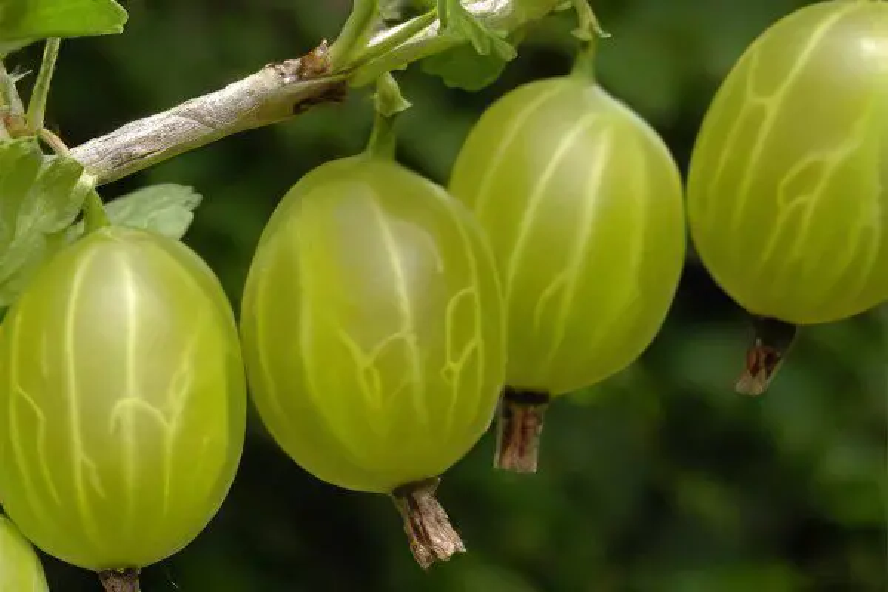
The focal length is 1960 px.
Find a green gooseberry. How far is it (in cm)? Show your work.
Location: (375, 336)
Opposite edges: (348, 159), (422, 564)
Apparent size = √((422 − 348)² + (564 − 159)²) = 412 px
True size ≈ 2.5 cm
Distance from the camera = focal length × true size / apparent size = 1960 × 2.5 / 412 = 11.9 cm
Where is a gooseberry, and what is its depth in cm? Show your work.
Location: (572, 240)
Opposite edges: (533, 471), (580, 59)
Apparent size = √((580 − 533)² + (471 − 59)²) = 415 px
True size ≈ 2.7 cm
Distance from the camera = focal length × true size / apparent size = 1960 × 2.7 / 415 = 12.8 cm
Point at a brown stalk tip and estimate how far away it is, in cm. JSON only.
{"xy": [426, 523], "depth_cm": 11.9}
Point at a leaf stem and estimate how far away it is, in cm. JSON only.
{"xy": [43, 86], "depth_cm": 12.1}
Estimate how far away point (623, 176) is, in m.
0.127
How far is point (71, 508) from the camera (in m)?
0.114
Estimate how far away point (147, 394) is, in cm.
11.3
